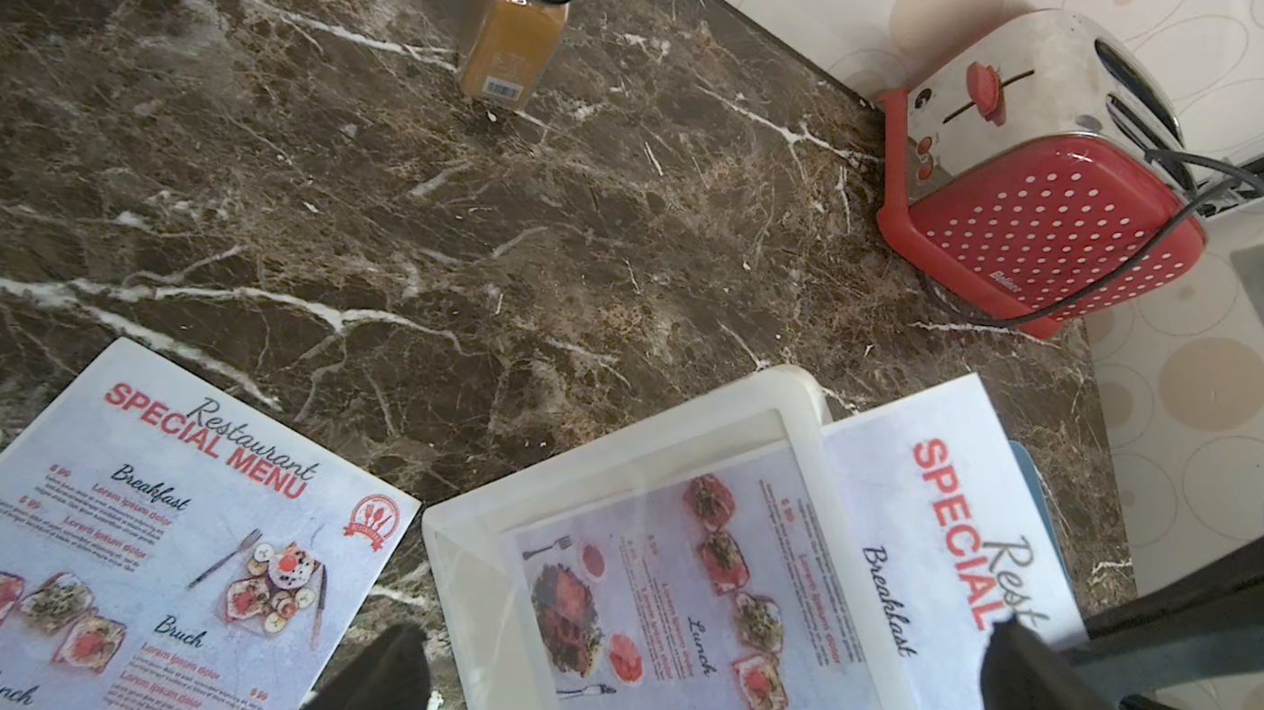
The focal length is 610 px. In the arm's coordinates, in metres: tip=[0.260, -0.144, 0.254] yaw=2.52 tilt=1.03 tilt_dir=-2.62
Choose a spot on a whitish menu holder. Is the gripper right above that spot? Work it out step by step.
Whitish menu holder: at (766, 411)
Going straight down, the gripper lands at: (397, 627)
Offset right in the picture: about 0.052 m
Offset up in the picture: about 0.056 m
Picture right, in the arm's axes = (cos(yaw), sin(yaw)) = (cos(2.52), sin(2.52)) = (-0.813, 0.582)
Picture up, in the arm's axes = (-sin(yaw), cos(yaw)) = (-0.582, -0.813)
Move = offset right * picture right + offset up * picture up = 0.052 * (-0.813, 0.582) + 0.056 * (-0.582, -0.813) = (-0.075, -0.015) m
Goal = tip + move = (0.260, -0.144) + (-0.075, -0.015) = (0.185, -0.159) m
Distance to move = sqrt((-0.075)^2 + (-0.015)^2) = 0.076 m
Lined up (within 0.02 m)? 0.076 >= 0.02, so no
